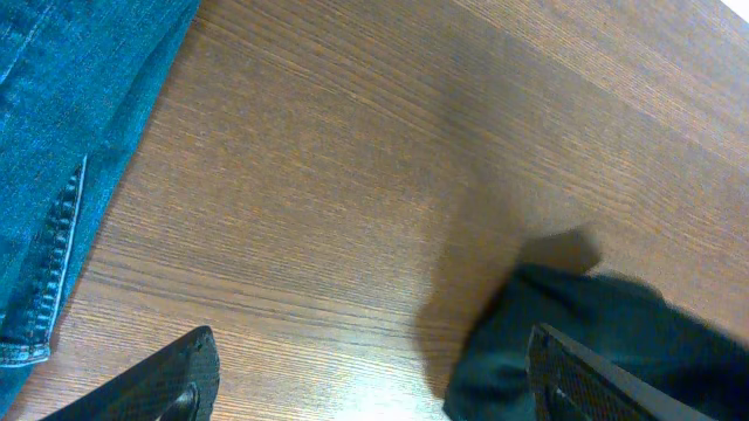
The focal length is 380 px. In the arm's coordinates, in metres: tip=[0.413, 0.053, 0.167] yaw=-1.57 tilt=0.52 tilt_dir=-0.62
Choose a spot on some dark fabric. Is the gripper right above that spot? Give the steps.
Dark fabric: at (87, 48)
Going straight down, the gripper lands at: (293, 248)
Error right in the image ≈ -0.107 m
Error up in the image ≈ 0.110 m
Image right, in the arm's axes = (cos(yaw), sin(yaw)) = (cos(-1.57), sin(-1.57)) = (0.001, -1.000)
Image up, in the arm's axes = (-sin(yaw), cos(yaw)) = (1.000, 0.001)
Move = error right × image right + error up × image up = -0.107 × (0.001, -1.000) + 0.110 × (1.000, 0.001) = (0.110, 0.107) m
Target = tip + move = (0.413, 0.053) + (0.110, 0.107) = (0.523, 0.160) m
Distance to move = √(0.110² + 0.107²) = 0.153 m
Lined up (within 0.02 m)? 0.153 ≥ 0.02, so no
